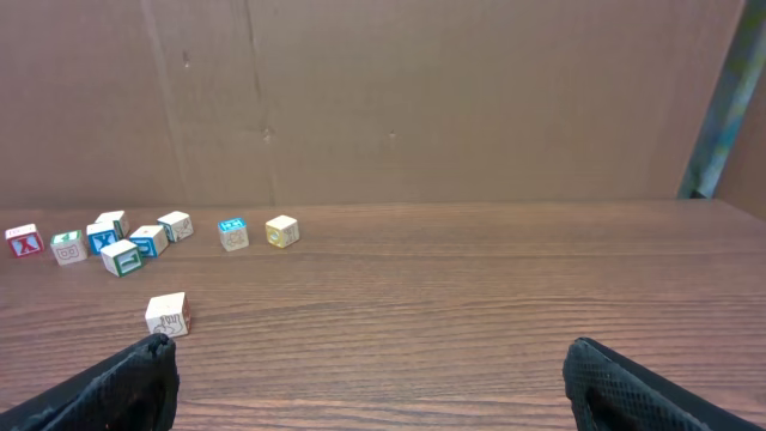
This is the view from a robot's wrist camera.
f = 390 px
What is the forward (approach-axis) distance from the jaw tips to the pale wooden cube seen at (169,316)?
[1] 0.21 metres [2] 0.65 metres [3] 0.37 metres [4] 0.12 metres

[1] 0.21 metres

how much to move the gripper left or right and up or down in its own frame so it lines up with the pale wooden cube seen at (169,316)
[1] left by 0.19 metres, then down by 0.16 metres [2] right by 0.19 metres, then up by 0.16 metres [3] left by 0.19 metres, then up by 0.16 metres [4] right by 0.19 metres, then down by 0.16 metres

[1] left by 0.19 metres, then down by 0.16 metres

